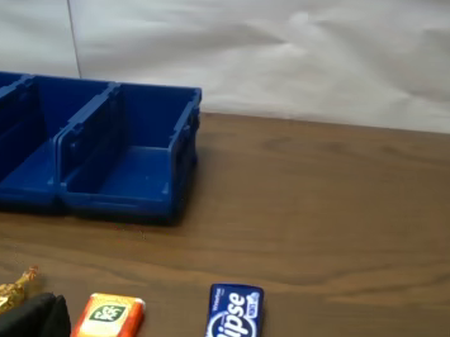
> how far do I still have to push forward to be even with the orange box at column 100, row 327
11.0 centimetres
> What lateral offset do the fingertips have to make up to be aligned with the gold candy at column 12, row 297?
17.7 centimetres left
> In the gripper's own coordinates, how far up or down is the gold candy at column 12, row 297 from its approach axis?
13.7 centimetres down
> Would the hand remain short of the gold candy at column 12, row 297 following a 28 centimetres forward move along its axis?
No
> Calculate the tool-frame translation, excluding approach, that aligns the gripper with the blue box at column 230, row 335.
2.4 centimetres left / 14.2 centimetres down
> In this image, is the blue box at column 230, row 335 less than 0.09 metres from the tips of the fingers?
No
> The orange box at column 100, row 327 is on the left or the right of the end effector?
Left
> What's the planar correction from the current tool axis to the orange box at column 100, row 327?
10.7 centimetres left / 13.9 centimetres down
